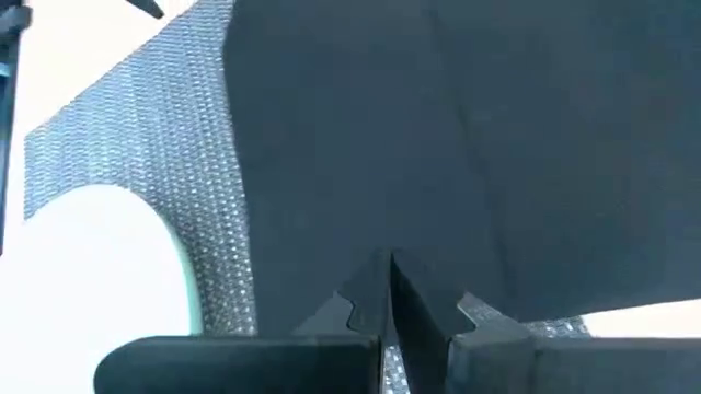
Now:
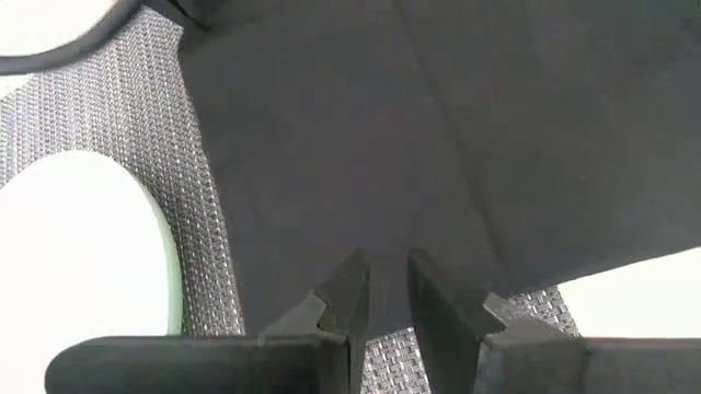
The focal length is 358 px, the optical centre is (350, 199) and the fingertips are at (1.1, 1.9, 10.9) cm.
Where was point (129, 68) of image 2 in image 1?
[146, 102]
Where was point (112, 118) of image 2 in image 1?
[130, 151]
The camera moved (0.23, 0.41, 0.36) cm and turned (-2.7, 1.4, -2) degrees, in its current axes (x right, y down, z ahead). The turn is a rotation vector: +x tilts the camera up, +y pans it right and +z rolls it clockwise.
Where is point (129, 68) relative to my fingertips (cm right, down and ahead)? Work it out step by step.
Match in image 1: (146, 102)
Lens distortion: small
With the camera's turn undone = (146, 102) rotated by (2.7, -1.4, 2) degrees = (135, 75)
Parallax in y = 75 − 68 = 7 px, too small to triangulate
Depth ≈ 26.7 cm
Right of the camera ≈ -16.7 cm
Down from the camera ≈ -9.9 cm
Offset = (right, down, depth) − fingertips = (-16.7, -9.9, 26.7) − (1.1, 1.9, 10.9) = (-17.8, -11.8, 15.8) cm
Would the fingertips close on that exact spot? no
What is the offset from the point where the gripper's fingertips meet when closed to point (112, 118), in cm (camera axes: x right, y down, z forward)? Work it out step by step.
Match in image 1: (130, 151)
Lens distortion: small
With the camera's turn undone = (130, 151) rotated by (2.7, -1.4, 2) degrees = (118, 125)
Parallax in y = 125 − 118 = 7 px, too small to triangulate
Depth ≈ 26.1 cm
Right of the camera ≈ -17.6 cm
Down from the camera ≈ -6.0 cm
Offset = (right, down, depth) − fingertips = (-17.6, -6.0, 26.1) − (1.1, 1.9, 10.9) = (-18.7, -7.9, 15.2) cm
Would the fingertips close on that exact spot? no
